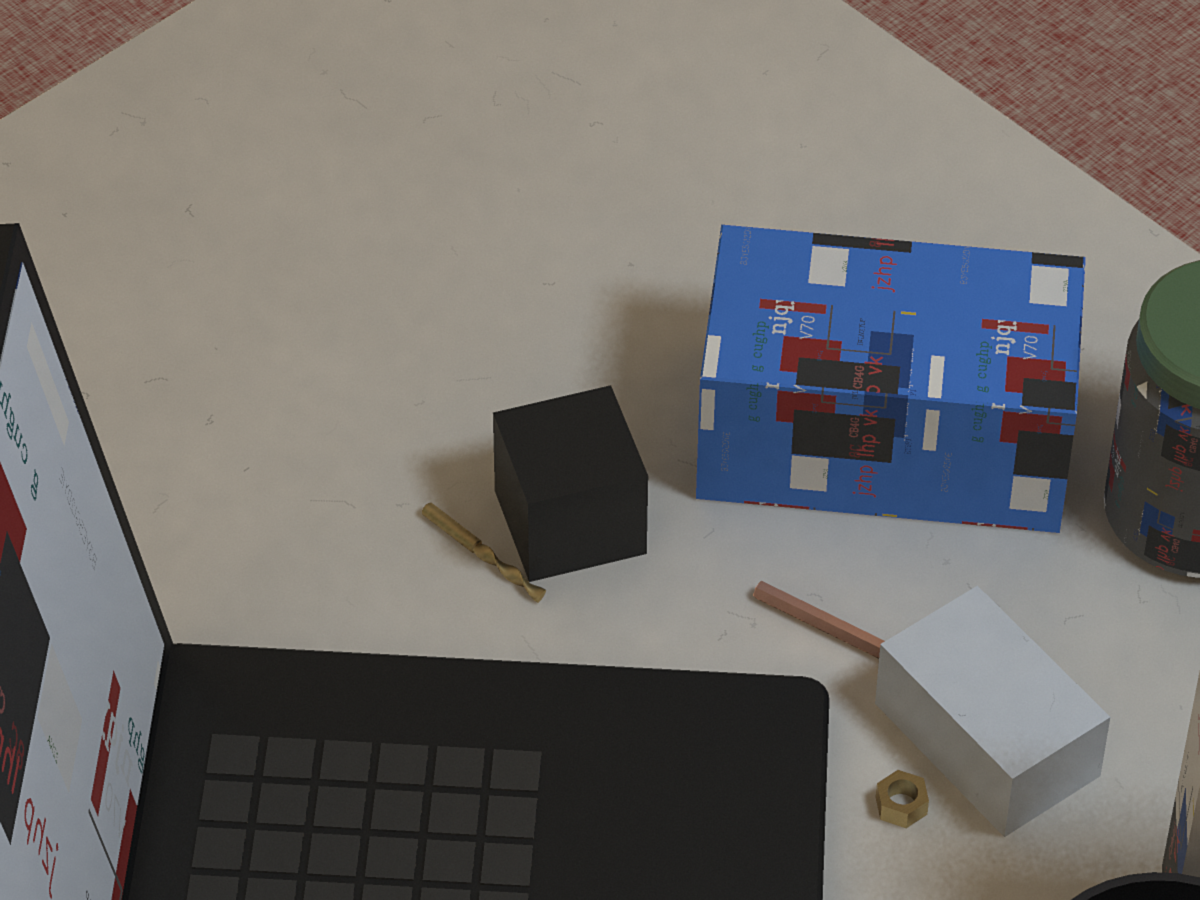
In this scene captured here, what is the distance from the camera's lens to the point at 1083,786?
1367 millimetres

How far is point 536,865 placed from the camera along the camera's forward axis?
1332 mm

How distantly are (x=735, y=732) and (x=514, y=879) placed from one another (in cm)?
9.5

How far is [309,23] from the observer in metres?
1.604

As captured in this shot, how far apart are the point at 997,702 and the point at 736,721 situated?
8.9cm

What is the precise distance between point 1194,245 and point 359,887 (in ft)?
3.827

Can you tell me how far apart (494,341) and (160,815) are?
0.807ft

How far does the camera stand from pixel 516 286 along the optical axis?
1.514m

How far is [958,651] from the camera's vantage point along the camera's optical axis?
53.62 inches

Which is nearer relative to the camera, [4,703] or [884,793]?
[4,703]

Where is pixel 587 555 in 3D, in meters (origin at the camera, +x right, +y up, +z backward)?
(-0.004, -0.037, -1.422)

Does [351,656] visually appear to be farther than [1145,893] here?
Yes

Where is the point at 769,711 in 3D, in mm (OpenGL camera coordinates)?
(57, -88, -1372)

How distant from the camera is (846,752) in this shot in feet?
4.515

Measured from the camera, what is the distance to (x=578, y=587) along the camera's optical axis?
1.422 m

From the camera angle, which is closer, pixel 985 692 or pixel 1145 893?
pixel 1145 893

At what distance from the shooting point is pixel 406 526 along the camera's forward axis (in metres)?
1.439
